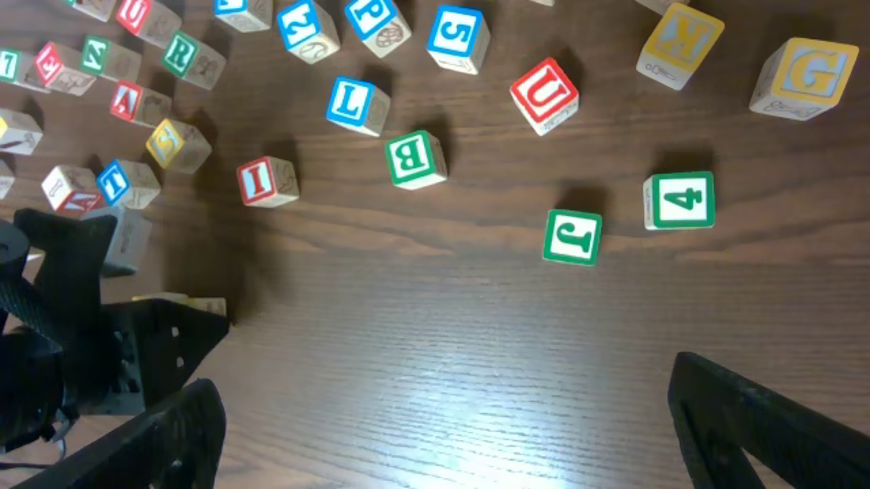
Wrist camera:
Split the photo with one vertical cut so the yellow-topped cube at (687, 33) and the blue-lettered cube at (457, 45) land in different parts: is the blue-lettered cube at (457, 45) in the left or right part? Answer in JSON. -> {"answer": "left"}
Facing the same way as the lens, would the yellow-topped cube at (687, 33) be off to your right or left? Answer in JSON. -> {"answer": "right"}
